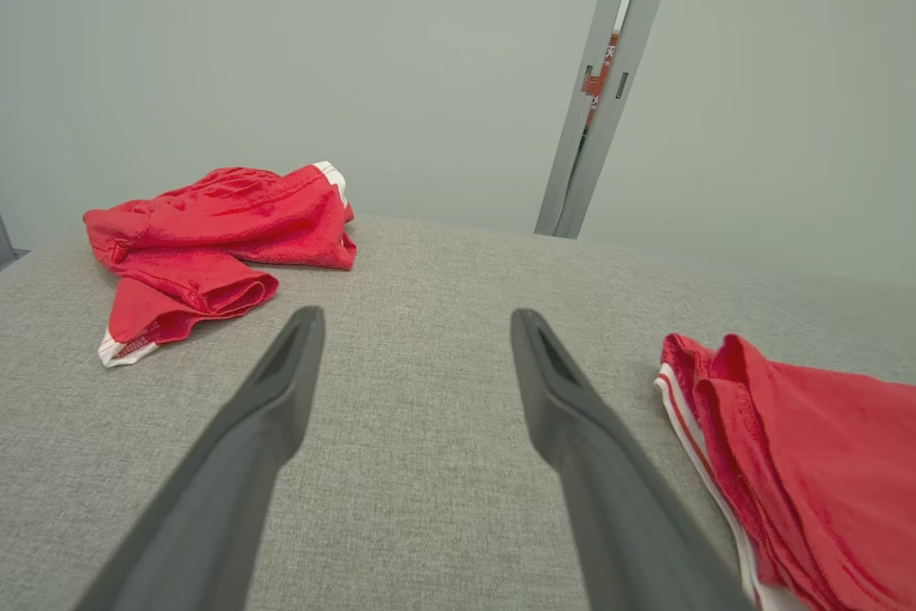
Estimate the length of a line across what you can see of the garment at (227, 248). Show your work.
Real size ≈ 16.9 cm
Endpoints: (117, 284), (351, 209)
Size in pixels = √((351 − 117)² + (284 − 209)²) = 246 px
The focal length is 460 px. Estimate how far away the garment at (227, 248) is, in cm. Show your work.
Distance from the camera = focal length × real size ÷ size in pixels = 460 × 16.9 ÷ 246 = 31.6 cm
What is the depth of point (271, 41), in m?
0.654
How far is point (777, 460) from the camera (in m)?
0.197
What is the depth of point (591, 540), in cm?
6.4
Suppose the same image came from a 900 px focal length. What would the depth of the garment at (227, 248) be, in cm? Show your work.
Distance from the camera = focal length × real size ÷ size in pixels = 900 × 16.9 ÷ 246 = 61.8 cm
